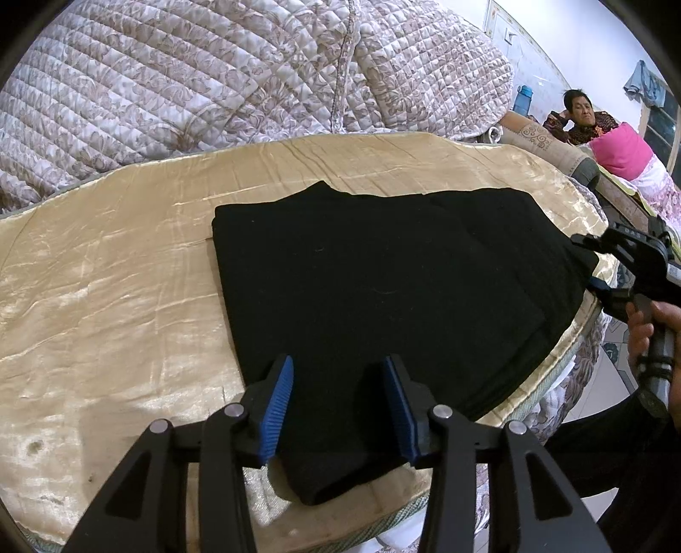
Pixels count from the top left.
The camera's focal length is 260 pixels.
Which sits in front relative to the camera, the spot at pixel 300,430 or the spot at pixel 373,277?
Looks like the spot at pixel 300,430.
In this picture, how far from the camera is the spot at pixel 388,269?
About 17.1 centimetres.
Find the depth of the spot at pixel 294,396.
It's about 11.4 centimetres away.
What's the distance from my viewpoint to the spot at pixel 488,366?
Maybe 13.0 centimetres.
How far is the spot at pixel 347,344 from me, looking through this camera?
The depth is 13.4 centimetres.
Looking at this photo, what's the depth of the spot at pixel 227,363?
Its depth is about 12.2 centimetres.
